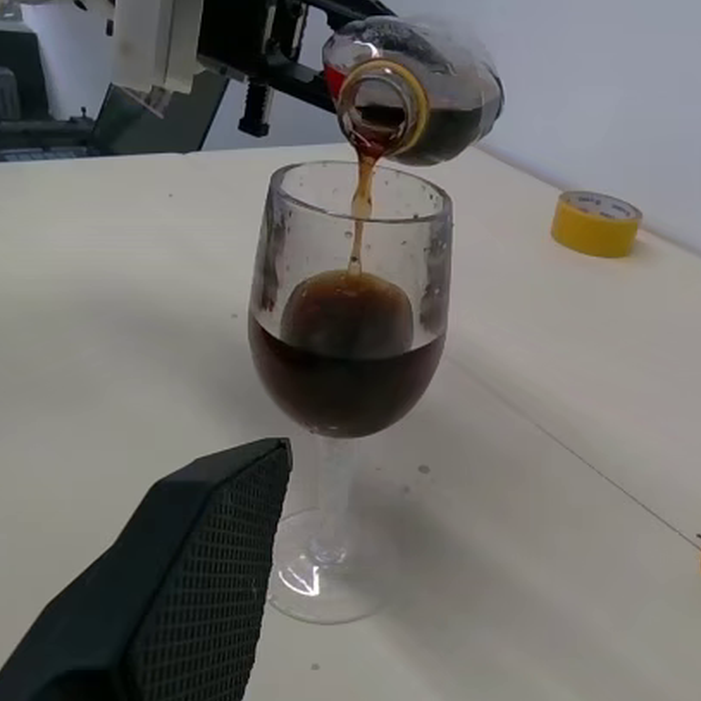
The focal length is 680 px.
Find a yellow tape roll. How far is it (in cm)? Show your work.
Pixel: (595, 219)
Edge pixels: (555, 213), (636, 236)
Span in pixels = sqrt((636 - 555)**2 + (236 - 213)**2) = 84 px
Real span ~ 8.4 cm
Depth = focal length * real span / span in pixels = 680 * 8.4 / 84 = 68.0 cm
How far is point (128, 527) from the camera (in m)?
0.070
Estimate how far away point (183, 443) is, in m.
0.355
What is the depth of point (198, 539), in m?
0.069
